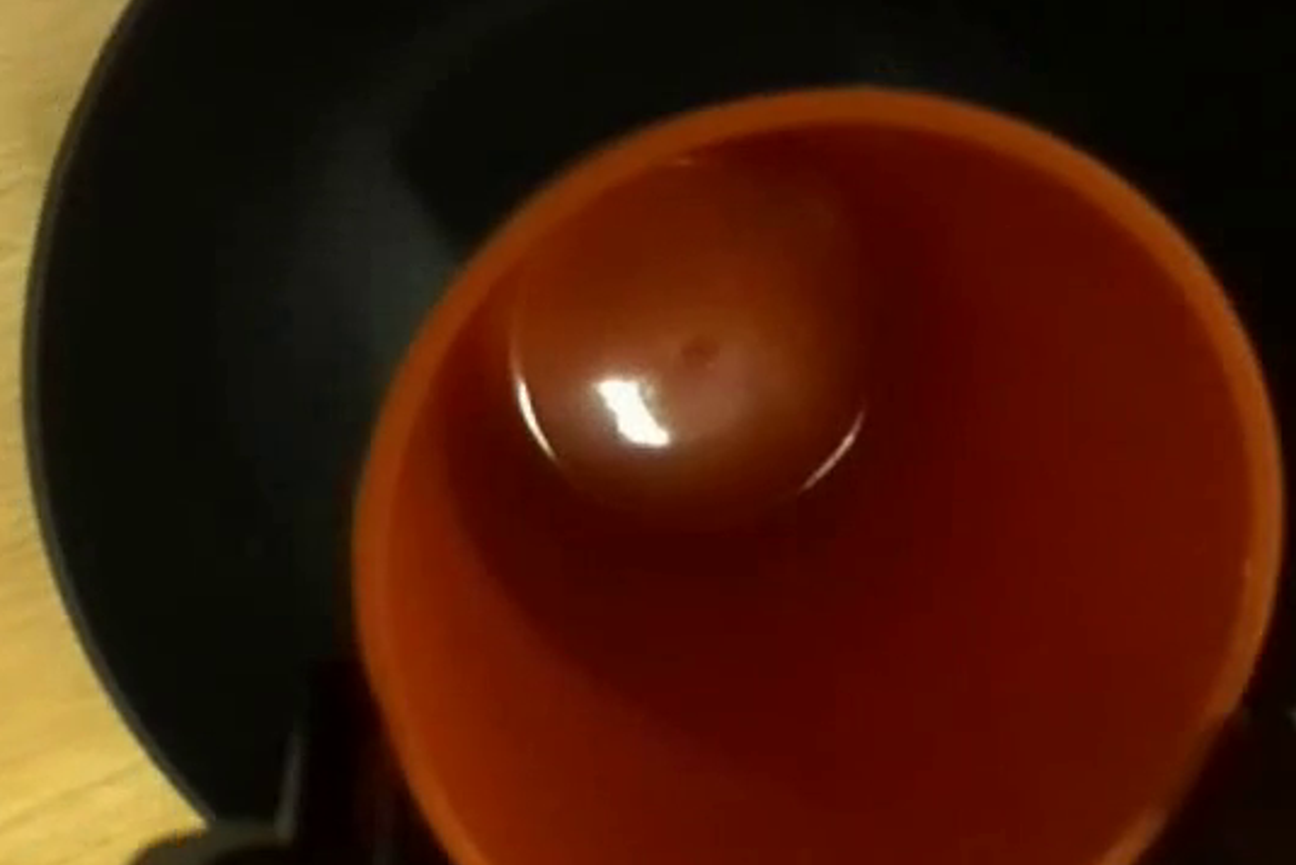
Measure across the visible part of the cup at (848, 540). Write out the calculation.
True span ≈ 7.6 cm
Edge pixels: (365, 661), (1274, 434)
Apparent span = √((1274 - 365)² + (661 - 434)²) = 937 px
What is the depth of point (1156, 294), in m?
0.15
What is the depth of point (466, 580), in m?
0.19
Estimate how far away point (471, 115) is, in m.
0.25
